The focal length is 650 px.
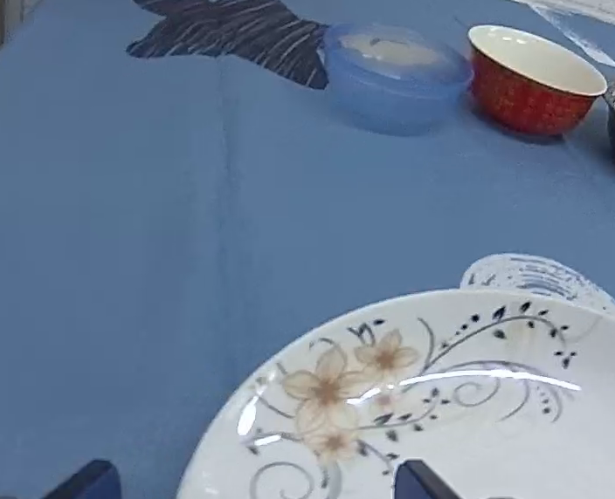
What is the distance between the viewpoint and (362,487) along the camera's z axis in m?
0.181

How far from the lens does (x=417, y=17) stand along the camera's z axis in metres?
0.632

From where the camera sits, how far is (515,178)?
1.319 feet

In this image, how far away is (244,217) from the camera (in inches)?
12.57

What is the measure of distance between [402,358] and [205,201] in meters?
0.159

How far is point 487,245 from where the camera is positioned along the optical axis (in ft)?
1.114

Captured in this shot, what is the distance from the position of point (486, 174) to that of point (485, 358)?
8.64 inches

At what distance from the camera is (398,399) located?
0.646 ft

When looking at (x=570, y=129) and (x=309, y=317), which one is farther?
(x=570, y=129)

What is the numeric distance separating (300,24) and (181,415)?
41.7 cm

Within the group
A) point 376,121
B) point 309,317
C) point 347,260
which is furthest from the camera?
point 376,121

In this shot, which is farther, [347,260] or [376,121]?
[376,121]

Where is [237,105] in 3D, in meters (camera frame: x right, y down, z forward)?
(-0.044, -0.092, 0.409)

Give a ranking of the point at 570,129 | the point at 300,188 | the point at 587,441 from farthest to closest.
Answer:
the point at 570,129, the point at 300,188, the point at 587,441

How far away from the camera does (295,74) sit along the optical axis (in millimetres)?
460

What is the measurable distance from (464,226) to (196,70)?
0.219 meters

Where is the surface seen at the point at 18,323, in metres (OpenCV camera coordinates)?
(-0.116, 0.028, 0.244)

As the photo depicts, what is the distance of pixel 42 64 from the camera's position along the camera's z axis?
423 millimetres

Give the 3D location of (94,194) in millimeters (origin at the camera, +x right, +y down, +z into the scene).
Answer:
(-106, -29, 315)

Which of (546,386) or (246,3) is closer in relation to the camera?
(546,386)

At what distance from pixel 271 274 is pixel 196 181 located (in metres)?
0.078

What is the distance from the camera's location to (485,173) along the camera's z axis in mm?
398

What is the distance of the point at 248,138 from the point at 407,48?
0.476 ft
